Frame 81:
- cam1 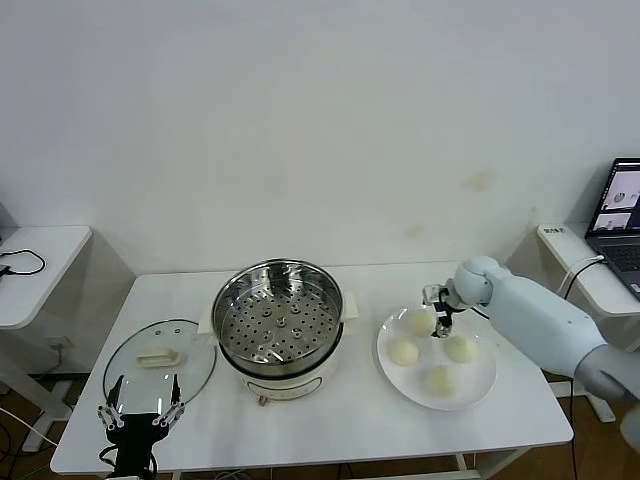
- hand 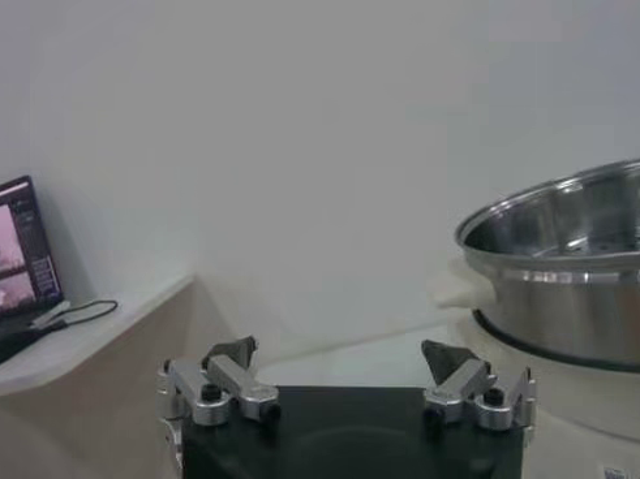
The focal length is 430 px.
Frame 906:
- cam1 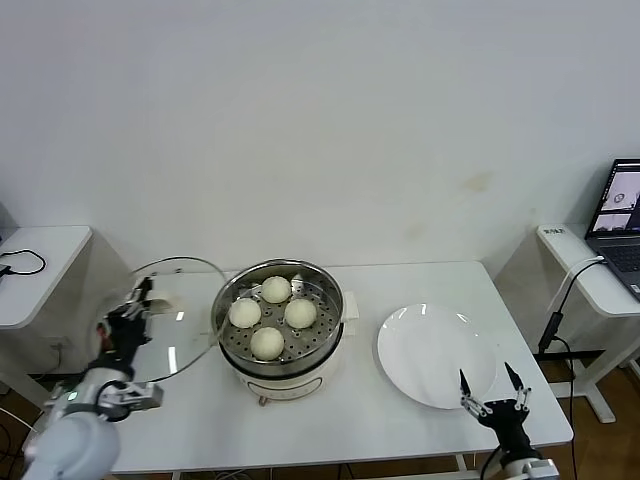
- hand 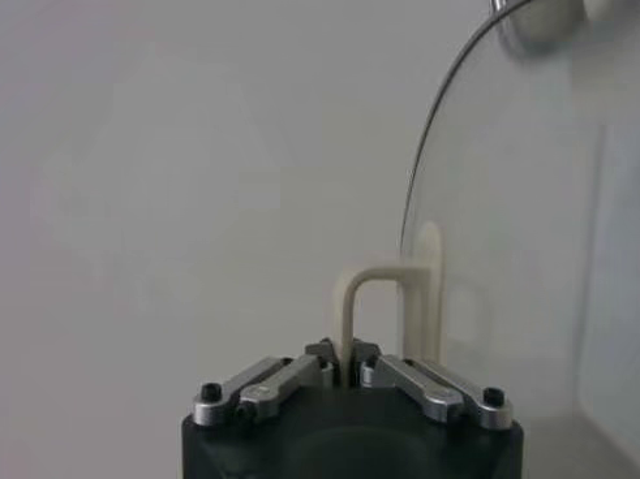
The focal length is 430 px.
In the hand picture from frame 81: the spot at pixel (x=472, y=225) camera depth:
429 mm
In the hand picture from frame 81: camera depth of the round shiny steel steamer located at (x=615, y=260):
235 mm
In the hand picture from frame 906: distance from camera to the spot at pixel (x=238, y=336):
634 mm
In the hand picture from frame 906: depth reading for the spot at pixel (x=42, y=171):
652 mm
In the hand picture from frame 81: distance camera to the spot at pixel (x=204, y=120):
733 mm
